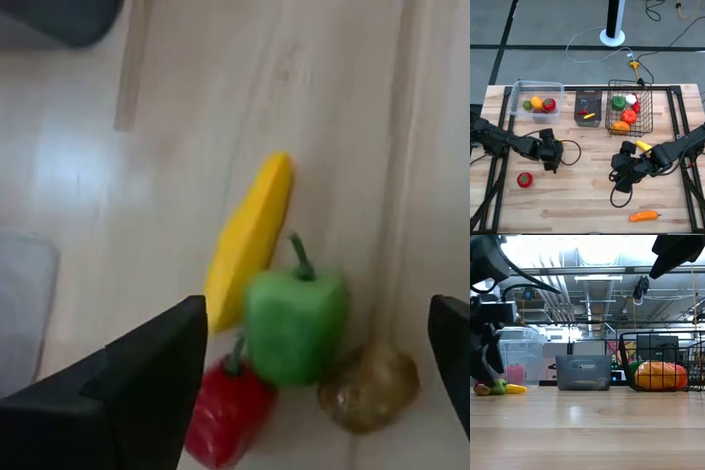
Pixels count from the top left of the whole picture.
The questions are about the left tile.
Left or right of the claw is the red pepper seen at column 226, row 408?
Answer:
Confirmed: left.
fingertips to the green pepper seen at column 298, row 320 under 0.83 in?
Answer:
Yes.
